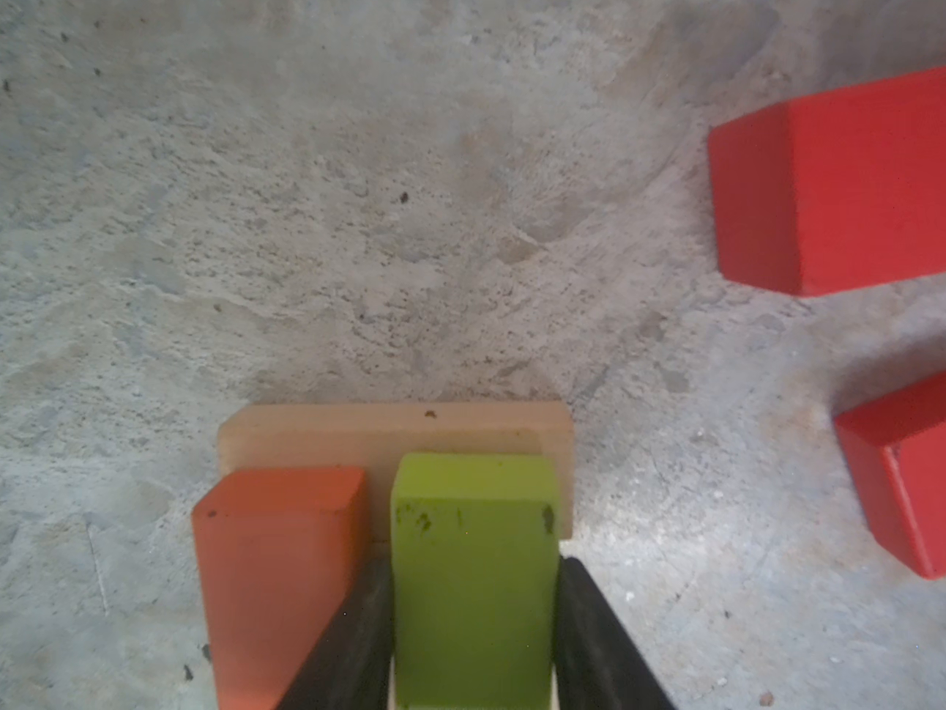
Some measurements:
Q: Where does the large red block @ (277, 522) sit laterally compared with the fingertips?
A: 34 mm to the left
Q: Which way, up or down in the wrist camera picture, should the jaws move so they point straight at the large red block @ (277, 522)?
A: up
